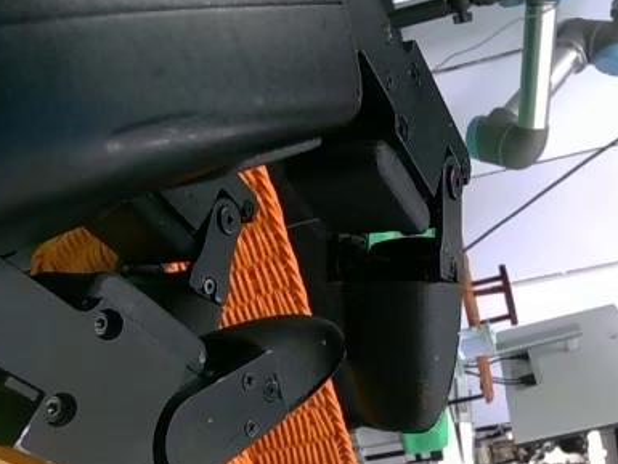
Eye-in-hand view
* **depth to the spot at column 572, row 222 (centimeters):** 197.5
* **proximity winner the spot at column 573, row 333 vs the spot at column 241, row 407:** spot at column 241, row 407
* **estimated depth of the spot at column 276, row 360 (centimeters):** 11.3
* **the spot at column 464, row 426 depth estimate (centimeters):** 149.2
